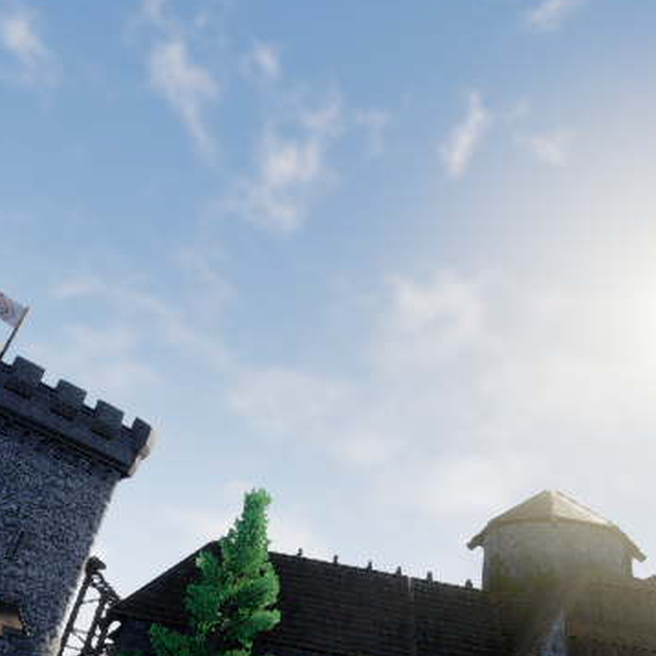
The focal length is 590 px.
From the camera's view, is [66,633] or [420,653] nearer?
[420,653]

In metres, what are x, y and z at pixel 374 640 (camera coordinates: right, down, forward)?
(1.52, 10.08, 17.66)

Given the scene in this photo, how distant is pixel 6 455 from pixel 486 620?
25410mm

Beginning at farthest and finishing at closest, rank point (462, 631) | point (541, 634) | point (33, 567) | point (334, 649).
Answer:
point (33, 567), point (462, 631), point (334, 649), point (541, 634)

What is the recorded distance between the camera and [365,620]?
1833 cm

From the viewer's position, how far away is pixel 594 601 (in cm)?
1604

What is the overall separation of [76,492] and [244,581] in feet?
68.3

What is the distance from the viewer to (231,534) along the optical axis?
1665 centimetres

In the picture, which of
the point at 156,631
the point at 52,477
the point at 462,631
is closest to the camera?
the point at 156,631

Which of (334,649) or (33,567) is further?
(33,567)

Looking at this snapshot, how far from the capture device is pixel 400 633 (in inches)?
710

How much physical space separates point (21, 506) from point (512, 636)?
25320 mm

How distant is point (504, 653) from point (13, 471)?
85.0ft

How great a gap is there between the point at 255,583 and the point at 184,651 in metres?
2.41

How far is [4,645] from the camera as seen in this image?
91.3 feet

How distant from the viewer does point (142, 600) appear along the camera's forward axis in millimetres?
17999

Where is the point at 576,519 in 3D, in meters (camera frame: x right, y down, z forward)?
(9.21, 7.21, 20.56)

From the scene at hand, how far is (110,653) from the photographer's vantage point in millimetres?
33772

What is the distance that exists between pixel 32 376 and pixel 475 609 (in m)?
25.7

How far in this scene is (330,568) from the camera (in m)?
20.4

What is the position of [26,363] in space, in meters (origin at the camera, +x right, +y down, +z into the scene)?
(-16.10, 2.26, 32.34)

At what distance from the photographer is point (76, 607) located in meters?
34.8

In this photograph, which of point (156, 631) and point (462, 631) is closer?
point (156, 631)
